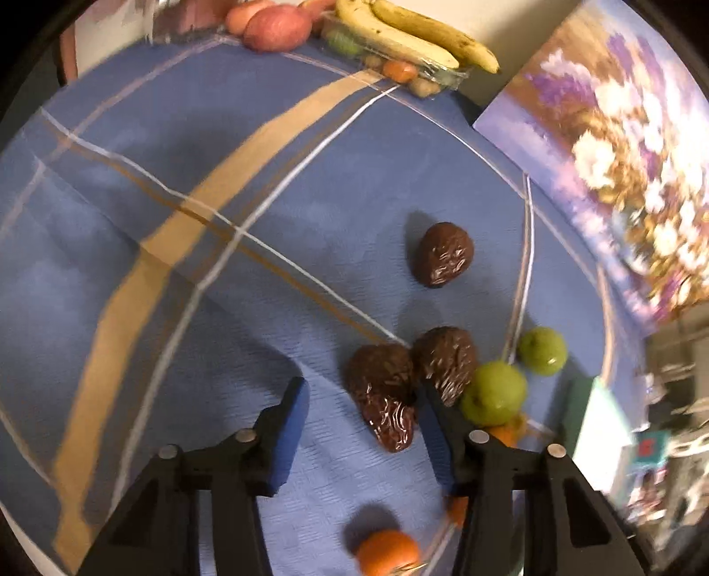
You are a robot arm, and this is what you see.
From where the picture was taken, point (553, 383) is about 19.6 centimeters away.
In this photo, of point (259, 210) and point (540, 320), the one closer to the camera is point (259, 210).
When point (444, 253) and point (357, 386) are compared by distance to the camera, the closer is point (357, 386).
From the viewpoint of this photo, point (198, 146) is 13.7 centimeters away.
